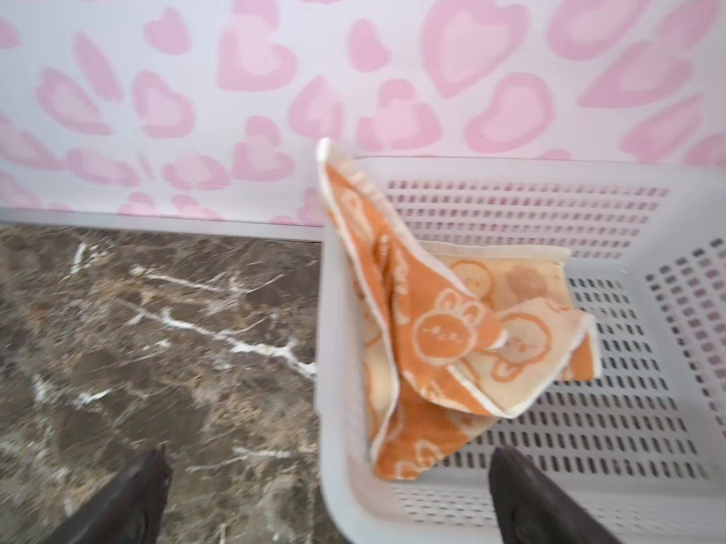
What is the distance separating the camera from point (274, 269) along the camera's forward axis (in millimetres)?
364

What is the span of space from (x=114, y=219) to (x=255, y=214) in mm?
169

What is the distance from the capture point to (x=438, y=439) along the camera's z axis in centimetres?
27.5

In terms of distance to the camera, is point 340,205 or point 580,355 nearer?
point 340,205

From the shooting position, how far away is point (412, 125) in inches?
12.47

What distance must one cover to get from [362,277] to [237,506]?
19.0 cm

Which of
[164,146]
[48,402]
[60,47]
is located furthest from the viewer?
[164,146]

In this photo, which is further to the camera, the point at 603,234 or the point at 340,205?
the point at 603,234

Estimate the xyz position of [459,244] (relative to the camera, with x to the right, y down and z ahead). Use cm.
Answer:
(9.7, -2.7, 36.9)

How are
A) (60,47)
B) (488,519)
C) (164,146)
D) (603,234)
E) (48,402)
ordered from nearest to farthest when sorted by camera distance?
(488,519), (60,47), (48,402), (164,146), (603,234)

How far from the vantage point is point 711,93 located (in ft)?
0.982

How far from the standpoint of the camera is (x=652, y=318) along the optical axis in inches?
14.34

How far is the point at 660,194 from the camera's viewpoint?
0.337m

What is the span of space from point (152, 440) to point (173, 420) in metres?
0.021

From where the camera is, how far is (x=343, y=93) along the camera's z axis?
292mm

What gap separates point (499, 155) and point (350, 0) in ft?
0.616

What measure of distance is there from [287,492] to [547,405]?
0.746 feet

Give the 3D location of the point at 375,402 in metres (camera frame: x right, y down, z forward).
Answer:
(0.008, 0.095, 0.270)

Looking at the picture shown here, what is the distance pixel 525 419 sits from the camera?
1.005ft

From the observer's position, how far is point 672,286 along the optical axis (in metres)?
0.356

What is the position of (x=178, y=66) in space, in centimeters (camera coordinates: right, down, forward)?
(-15.4, -16.0, 27.0)

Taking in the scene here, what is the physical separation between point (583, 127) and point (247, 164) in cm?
31.2

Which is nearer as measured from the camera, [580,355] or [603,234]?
[580,355]
